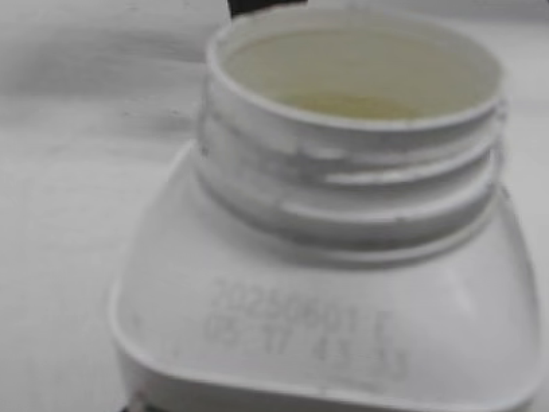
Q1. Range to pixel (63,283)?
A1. It's 20.2 cm away.

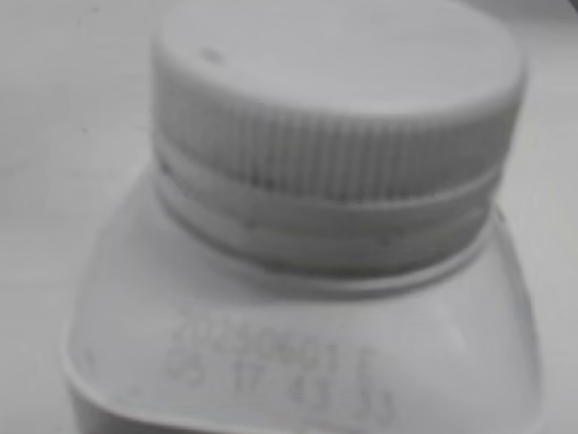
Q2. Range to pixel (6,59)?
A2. It's 31.8 cm away.

